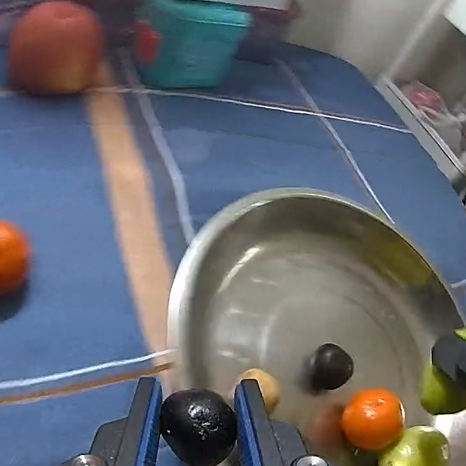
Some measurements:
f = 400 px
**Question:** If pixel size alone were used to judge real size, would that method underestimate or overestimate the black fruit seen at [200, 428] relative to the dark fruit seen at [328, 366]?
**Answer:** Overestimate.

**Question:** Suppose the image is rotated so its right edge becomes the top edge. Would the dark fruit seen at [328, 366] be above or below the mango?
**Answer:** Below.

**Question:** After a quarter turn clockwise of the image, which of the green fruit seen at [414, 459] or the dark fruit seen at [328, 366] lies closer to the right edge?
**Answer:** The dark fruit.

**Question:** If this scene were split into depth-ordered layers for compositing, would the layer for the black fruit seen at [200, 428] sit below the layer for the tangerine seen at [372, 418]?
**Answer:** No.

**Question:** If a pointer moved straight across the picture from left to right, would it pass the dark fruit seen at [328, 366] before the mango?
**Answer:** Yes.

